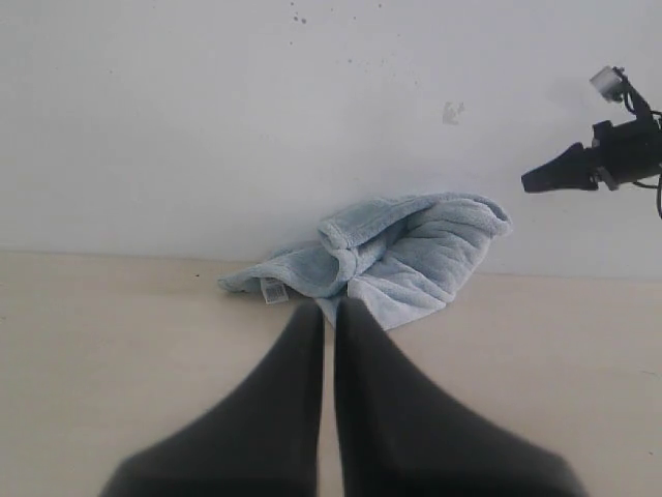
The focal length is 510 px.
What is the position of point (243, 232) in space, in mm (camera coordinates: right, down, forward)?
(-112, 9, 670)

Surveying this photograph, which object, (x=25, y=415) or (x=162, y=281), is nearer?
(x=25, y=415)

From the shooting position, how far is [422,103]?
62.3cm

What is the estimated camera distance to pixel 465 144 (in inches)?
25.58

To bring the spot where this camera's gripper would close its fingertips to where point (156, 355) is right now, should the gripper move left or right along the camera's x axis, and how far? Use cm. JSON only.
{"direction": "left", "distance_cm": 16.2}

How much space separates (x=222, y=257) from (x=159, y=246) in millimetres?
82

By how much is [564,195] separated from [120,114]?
0.573 meters

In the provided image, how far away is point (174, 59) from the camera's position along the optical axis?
0.576m

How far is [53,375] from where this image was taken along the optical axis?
17.21 inches

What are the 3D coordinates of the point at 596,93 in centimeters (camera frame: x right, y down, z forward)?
(33.1, -16.3, 63.7)

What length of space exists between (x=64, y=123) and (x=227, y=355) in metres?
0.335

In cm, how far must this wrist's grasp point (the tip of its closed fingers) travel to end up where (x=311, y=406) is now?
4.7

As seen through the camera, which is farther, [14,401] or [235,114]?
[235,114]

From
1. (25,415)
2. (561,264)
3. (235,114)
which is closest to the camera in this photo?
(25,415)

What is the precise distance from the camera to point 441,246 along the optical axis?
588 millimetres

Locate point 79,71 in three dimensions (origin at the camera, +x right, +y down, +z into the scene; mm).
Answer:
(-277, -171, 572)

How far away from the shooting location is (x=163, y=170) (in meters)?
0.626

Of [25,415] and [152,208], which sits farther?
[152,208]

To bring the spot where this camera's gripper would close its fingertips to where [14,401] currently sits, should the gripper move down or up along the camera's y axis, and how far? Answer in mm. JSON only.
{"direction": "down", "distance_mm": 106}

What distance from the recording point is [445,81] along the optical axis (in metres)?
0.614

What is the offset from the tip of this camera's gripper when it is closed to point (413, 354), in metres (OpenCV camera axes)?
(0.084, 0.098, 0.396)

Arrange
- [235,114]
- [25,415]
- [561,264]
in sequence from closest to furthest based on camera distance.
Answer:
[25,415]
[235,114]
[561,264]

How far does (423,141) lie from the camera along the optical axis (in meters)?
0.643

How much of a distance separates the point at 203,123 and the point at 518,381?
44.3 cm

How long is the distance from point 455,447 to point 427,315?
1.810 ft

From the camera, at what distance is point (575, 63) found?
2.030 ft

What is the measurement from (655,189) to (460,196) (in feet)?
0.922
